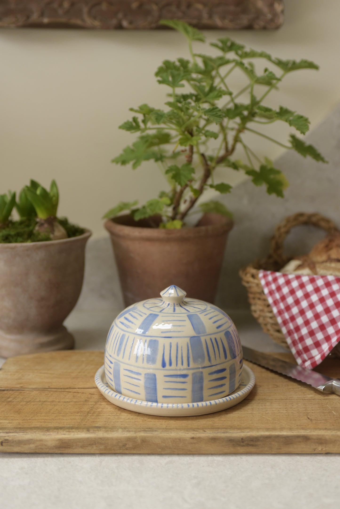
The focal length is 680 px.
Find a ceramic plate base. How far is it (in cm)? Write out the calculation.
Location: (177, 407)
Endpoints: (104, 396), (246, 396)
Span in pixels = 246 - 104 = 142 px
Real span: about 13.4 cm
Depth = focal length * real span / span in pixels = 680 * 13.4 / 142 = 64.2 cm
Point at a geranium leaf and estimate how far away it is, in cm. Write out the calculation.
Location: (285, 117)
Endpoints: (257, 108), (309, 125)
Span in pixels = sqrt((309 - 257)^2 + (125 - 108)^2) = 55 px
Real span: about 6.1 cm
Depth = focal length * real span / span in pixels = 680 * 6.1 / 55 = 75.4 cm
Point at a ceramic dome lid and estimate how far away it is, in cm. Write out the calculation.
Location: (173, 351)
Endpoints: (105, 350), (241, 352)
Span in pixels = sqrt((241 - 105)^2 + (352 - 350)^2) = 136 px
Real span: about 12.7 cm
Depth = focal length * real span / span in pixels = 680 * 12.7 / 136 = 63.5 cm
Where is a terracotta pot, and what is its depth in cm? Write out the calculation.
Location: (168, 256)
Endpoints: (116, 258), (223, 253)
Span in pixels = sqrt((223 - 116)^2 + (258 - 253)^2) = 107 px
Real span: about 13.1 cm
Depth = focal length * real span / span in pixels = 680 * 13.1 / 107 = 83.3 cm
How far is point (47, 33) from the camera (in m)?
0.914
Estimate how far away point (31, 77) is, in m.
0.924
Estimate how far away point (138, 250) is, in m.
0.832
